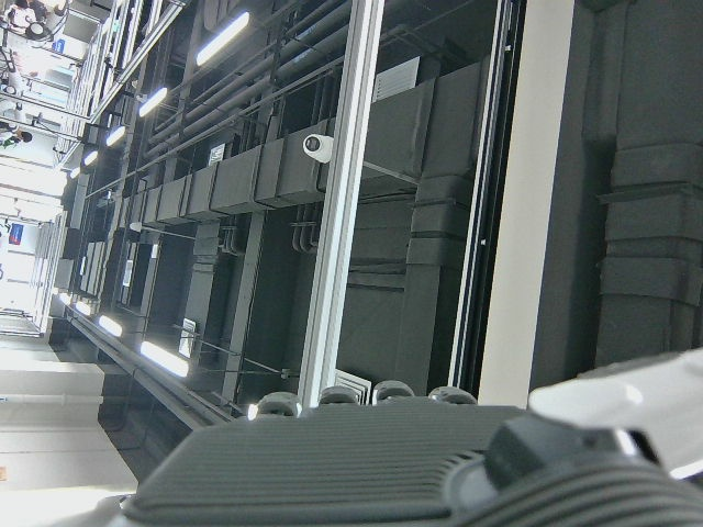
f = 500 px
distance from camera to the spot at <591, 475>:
3.0 in
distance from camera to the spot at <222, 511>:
3.4 in
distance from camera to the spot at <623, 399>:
3.5 in
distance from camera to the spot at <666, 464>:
3.4 in
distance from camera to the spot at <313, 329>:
40.7 in
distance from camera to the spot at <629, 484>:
2.9 in
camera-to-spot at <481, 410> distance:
4.9 in
